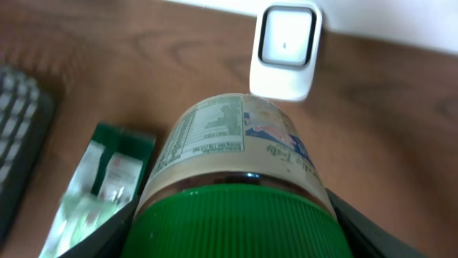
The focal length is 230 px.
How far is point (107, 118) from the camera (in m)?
0.416
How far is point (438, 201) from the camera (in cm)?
31.8
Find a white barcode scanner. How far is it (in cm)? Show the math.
Position in the image: (290, 20)
Edge pixels: (253, 44), (316, 53)
Size in the image = √((316 - 253)² + (53 - 44)²) = 64 px
Physical size ≈ 8.6 cm
Distance from the camera = focal length · physical size / size in the image = 230 · 8.6 / 64 = 30.9 cm
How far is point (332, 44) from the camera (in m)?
0.389
